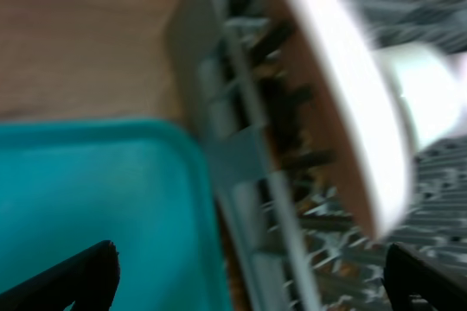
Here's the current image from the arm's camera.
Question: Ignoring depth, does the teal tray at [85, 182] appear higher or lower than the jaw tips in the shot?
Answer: higher

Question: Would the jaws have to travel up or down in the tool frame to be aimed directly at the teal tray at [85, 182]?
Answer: down

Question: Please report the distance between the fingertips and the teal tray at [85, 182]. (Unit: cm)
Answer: 17 cm

